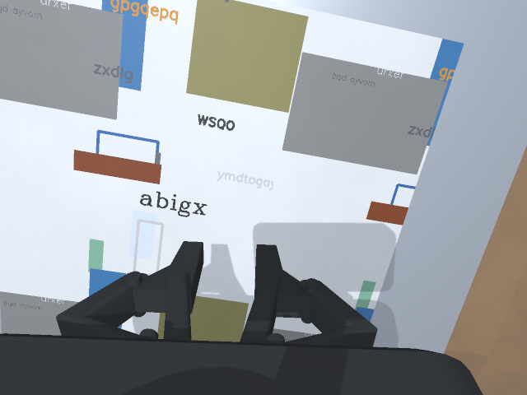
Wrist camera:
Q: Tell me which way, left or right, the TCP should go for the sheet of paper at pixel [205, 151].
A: Left.
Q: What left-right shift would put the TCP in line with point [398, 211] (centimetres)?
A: Right 8.6 centimetres.
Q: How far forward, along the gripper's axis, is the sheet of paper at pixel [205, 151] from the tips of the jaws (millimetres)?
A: 45 millimetres.
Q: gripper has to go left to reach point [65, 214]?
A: Yes.
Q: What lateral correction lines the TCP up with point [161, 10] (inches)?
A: Left 1.2 inches.
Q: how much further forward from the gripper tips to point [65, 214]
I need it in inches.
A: 1.4 inches.
